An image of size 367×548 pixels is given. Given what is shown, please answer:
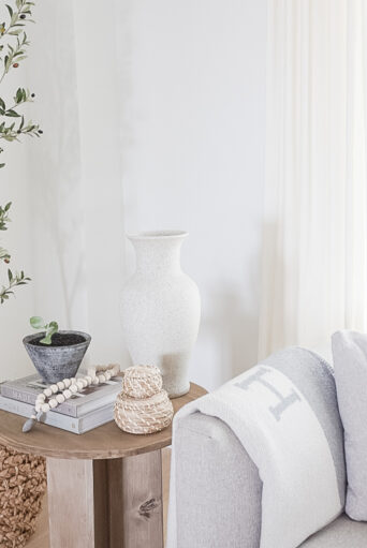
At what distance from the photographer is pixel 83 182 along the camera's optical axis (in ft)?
9.45

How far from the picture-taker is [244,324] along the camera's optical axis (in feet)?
9.32

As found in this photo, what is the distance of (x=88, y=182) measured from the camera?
2.91 m

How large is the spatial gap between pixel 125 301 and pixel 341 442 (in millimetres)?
627

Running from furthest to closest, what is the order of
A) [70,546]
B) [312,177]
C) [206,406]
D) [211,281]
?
[211,281], [312,177], [70,546], [206,406]

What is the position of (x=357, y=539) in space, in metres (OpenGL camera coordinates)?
(0.34, -0.52, -1.57)

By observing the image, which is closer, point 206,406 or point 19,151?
point 206,406

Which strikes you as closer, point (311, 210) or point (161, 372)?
point (161, 372)

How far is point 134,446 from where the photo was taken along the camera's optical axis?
5.48 feet

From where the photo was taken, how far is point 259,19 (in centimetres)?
265

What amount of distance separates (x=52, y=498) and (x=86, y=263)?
122 centimetres

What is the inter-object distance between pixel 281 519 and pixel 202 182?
1.61m

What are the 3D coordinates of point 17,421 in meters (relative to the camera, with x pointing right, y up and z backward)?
(-0.40, -0.35, -1.84)

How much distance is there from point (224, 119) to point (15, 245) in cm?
96

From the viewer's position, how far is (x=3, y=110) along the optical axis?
233 cm

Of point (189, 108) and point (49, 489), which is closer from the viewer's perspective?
point (49, 489)

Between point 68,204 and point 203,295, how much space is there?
2.06ft

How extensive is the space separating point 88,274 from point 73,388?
1.16m

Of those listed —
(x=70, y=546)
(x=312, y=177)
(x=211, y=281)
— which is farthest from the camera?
(x=211, y=281)

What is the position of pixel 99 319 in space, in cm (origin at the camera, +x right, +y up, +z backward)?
(-33, -17, -302)

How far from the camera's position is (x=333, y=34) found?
92.9 inches

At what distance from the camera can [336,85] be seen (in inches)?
93.5

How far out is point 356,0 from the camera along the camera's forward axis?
7.58 ft
